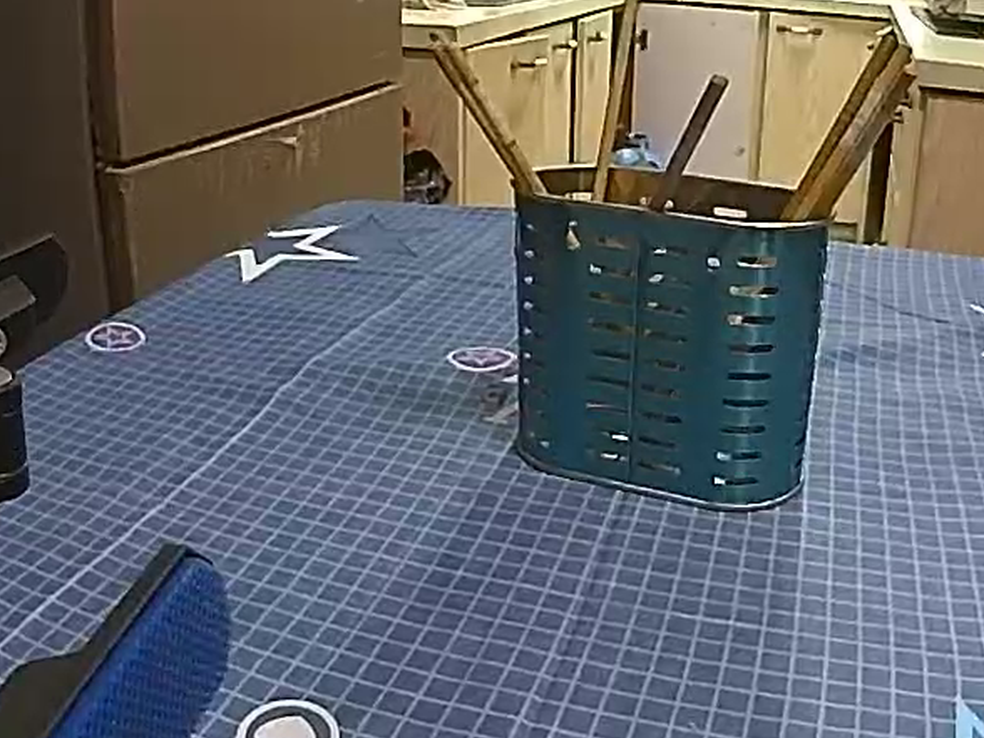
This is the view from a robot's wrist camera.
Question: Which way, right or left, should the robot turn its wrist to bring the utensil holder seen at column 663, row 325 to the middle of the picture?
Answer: right

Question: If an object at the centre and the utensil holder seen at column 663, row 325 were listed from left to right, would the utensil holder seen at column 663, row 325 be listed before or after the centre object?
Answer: after

